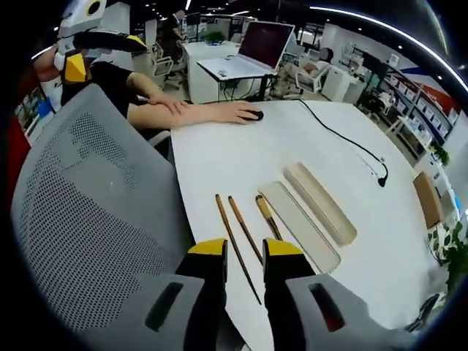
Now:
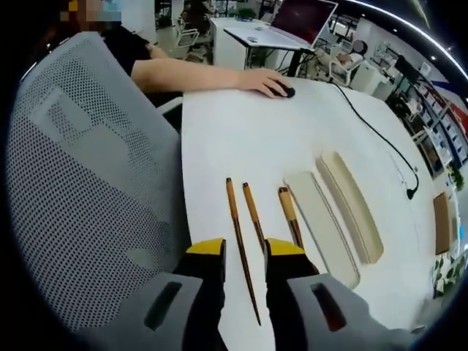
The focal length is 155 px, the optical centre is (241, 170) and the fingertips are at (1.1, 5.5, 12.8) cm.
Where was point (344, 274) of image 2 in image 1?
[324, 258]
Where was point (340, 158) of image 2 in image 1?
[303, 166]
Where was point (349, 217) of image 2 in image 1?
[317, 210]
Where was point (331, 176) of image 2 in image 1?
[297, 181]
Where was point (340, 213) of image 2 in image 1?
[309, 208]
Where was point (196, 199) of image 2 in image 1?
[194, 212]
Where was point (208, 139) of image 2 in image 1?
[196, 166]
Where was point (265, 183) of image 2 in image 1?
[244, 194]
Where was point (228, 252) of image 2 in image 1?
[228, 251]
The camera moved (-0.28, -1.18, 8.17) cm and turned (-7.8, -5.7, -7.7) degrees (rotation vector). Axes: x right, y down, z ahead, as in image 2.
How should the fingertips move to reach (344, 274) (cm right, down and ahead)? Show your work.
Same point in image 1: (324, 258)
Lens distortion: too large to triangulate
Estimated depth ≈ 16.9 cm
Right of the camera ≈ 17.0 cm
Down from the camera ≈ 17.1 cm
Offset = (right, down, depth) - fingertips = (17.0, 17.1, 16.9) - (1.1, 5.5, 12.8) = (15.9, 11.6, 4.1) cm
Between the fingers? no
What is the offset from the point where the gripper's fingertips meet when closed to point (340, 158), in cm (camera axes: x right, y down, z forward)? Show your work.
Same point in image 1: (303, 166)
Lens distortion: too large to triangulate
Estimated depth ≈ 26.0 cm
Right of the camera ≈ 19.3 cm
Down from the camera ≈ -2.5 cm
Offset = (right, down, depth) - fingertips = (19.3, -2.5, 26.0) - (1.1, 5.5, 12.8) = (18.2, -8.0, 13.2) cm
Between the fingers? no
